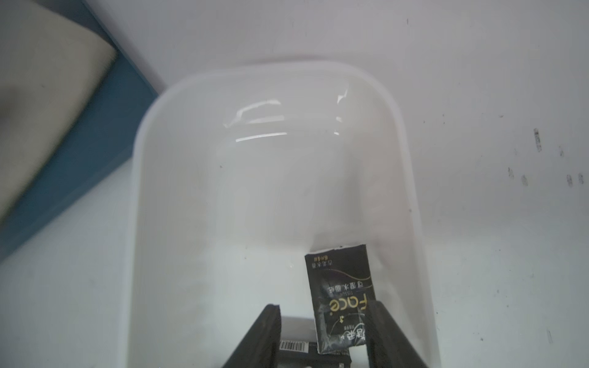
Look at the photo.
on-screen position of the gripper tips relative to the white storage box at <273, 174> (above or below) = below
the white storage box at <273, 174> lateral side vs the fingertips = left
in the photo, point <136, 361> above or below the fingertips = below
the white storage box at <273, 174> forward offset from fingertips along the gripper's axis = 110 mm
